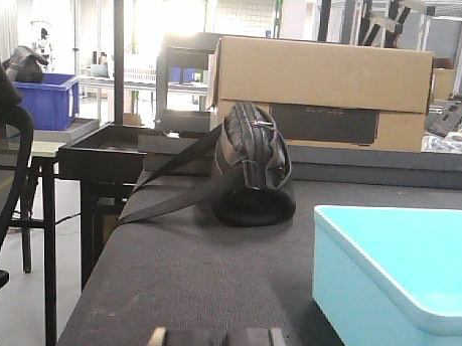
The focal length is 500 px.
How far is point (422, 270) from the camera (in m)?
0.525
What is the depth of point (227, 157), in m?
0.760
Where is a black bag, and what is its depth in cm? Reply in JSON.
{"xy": [250, 191], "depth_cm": 75.6}
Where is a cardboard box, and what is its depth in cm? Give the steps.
Pixel: (365, 95)
Endpoints: (314, 145), (323, 43)
Apparent span = sqrt((323 - 314)^2 + (145 - 43)^2) = 102 px
Physical span ≈ 21.0 cm
Depth = focal length * physical span / apparent span = 500 * 21.0 / 102 = 102.9 cm
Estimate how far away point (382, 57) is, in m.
1.054
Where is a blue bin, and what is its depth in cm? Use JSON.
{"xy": [428, 294], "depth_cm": 52.7}
